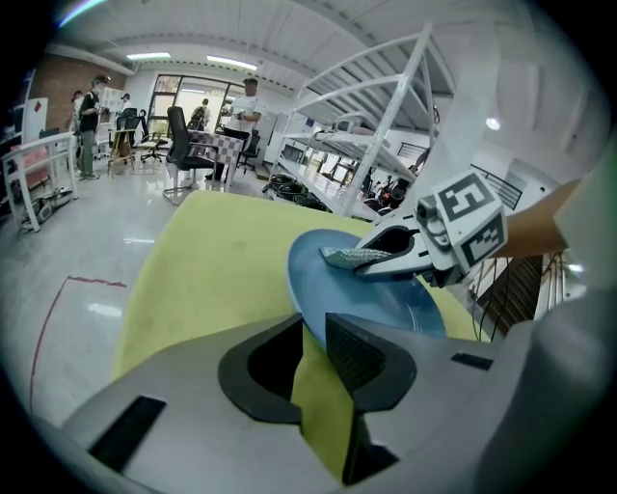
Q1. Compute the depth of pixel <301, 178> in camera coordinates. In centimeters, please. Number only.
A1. 130.9

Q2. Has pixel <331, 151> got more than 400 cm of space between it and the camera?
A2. No.

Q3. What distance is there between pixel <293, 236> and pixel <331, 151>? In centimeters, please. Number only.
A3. 179.5

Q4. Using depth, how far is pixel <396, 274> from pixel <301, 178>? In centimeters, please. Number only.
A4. 133.6

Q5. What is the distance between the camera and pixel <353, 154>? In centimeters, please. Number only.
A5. 119.4

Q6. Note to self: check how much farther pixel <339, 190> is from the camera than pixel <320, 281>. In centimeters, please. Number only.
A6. 123.9

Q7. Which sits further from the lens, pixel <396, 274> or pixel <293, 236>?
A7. pixel <293, 236>

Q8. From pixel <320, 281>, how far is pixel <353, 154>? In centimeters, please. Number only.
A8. 139.2

